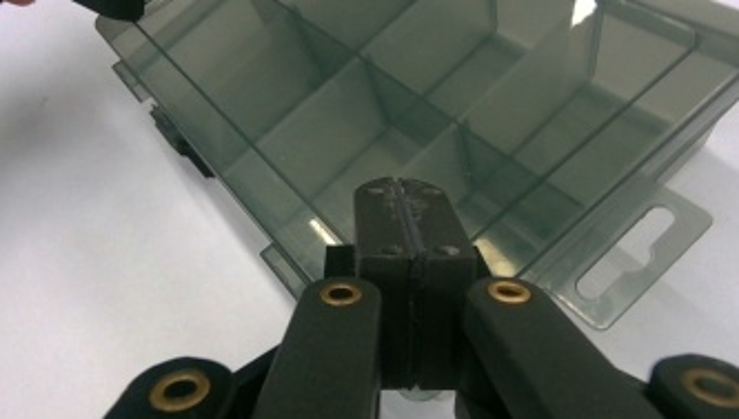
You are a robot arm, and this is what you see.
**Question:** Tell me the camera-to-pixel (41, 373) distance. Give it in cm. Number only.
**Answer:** 20.2

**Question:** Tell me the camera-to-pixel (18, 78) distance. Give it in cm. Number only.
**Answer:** 32.5

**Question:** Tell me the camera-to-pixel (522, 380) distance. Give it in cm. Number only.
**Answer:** 5.5

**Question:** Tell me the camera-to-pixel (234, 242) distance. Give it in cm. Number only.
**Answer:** 20.4

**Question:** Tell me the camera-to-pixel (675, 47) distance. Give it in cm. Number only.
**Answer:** 14.8

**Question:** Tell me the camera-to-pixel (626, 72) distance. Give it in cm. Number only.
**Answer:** 17.4

